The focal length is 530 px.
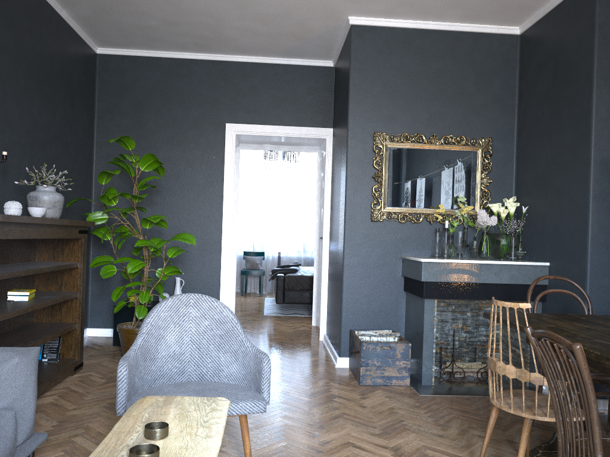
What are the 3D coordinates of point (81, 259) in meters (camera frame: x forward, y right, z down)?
(4.09, -1.73, 0.18)

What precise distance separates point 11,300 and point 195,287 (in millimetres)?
2232

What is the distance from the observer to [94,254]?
551 centimetres

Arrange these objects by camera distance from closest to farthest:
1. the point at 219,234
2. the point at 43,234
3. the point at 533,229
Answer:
the point at 43,234
the point at 533,229
the point at 219,234

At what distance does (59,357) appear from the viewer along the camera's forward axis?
413 cm

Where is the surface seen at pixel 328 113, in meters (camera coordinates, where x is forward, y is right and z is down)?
(5.68, 0.25, -1.32)

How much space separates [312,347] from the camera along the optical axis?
5.28m

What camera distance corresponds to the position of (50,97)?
4.40m

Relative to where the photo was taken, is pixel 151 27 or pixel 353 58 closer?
pixel 353 58

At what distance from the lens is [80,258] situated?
409 cm

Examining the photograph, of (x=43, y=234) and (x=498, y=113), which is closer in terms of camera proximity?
(x=43, y=234)

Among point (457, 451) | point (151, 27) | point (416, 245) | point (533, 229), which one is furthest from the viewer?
point (151, 27)

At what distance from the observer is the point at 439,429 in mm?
3093

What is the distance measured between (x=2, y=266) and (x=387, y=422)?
2631 millimetres

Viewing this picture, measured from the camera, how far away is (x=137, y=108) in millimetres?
5543

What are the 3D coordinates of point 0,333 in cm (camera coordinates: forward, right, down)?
(362, -209, 66)

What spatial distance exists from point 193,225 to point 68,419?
2.80 m

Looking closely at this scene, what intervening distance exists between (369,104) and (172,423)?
11.8 feet

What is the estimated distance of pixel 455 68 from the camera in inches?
181

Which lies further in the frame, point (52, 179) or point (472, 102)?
point (472, 102)

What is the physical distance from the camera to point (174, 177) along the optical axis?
5.57 m

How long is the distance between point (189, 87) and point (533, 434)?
14.7ft

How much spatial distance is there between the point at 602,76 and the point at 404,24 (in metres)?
1.70
